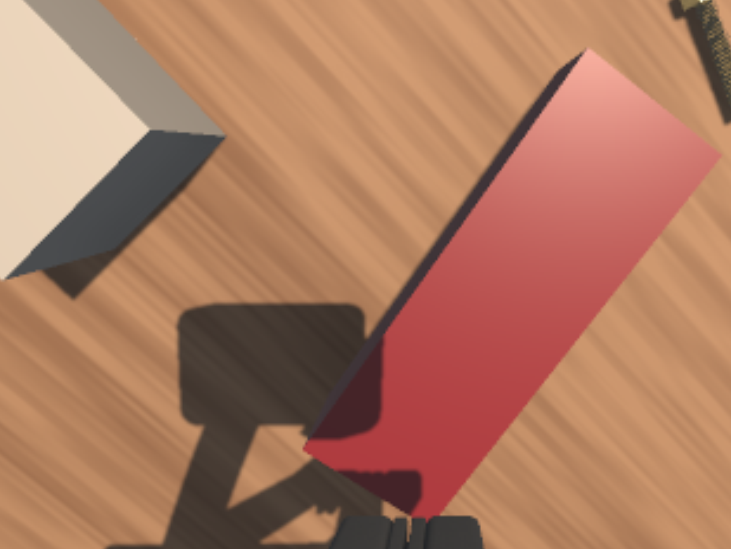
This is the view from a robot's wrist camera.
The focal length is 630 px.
> Depth estimate for the block at (509, 287), please. I need it in mm. Tell me briefly.
Approximately 146 millimetres.
> quick check: the spot at (592, 408) or the bolt at (717, 41) closer to cam? Tell me briefly.
The bolt at (717, 41) is the nearer one.
> the spot at (325, 538) or the cube at (22, 114) nearer to camera
Tell me briefly.
That's the cube at (22, 114).
> Please give distance of the cube at (22, 114) from the bolt at (717, 41). I need it in mm. Tell me briefly.
About 165 millimetres apart.
> Camera distance of the spot at (438, 474) in mm? Tell me briefly.
Roughly 157 millimetres.
> If I'm looking through this camera, how far away is the spot at (469, 320) in mm? Tell me briefly.
Roughly 148 millimetres.
> distance the block at (509, 287) and the spot at (469, 320)
I need it in mm. Tell me briefly.
Best guess: 12 millimetres.
> How far away does the spot at (67, 136) sit from the point where this was shot in mm? Tell me briefly.
Somewhere near 143 millimetres.
